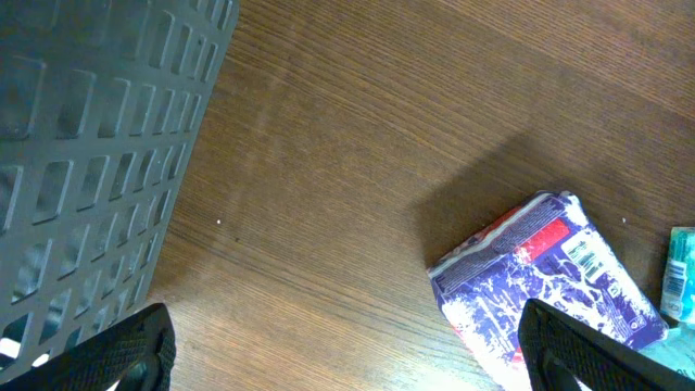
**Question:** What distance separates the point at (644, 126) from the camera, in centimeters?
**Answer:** 28.1 cm

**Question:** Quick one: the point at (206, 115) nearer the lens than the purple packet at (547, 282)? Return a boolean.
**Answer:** false

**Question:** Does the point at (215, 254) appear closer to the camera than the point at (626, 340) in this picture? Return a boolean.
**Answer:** false

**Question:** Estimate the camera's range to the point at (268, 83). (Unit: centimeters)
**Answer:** 29.2 cm

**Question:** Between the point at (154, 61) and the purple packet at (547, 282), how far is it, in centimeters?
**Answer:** 27.8 cm

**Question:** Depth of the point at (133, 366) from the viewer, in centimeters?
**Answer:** 7.8 cm

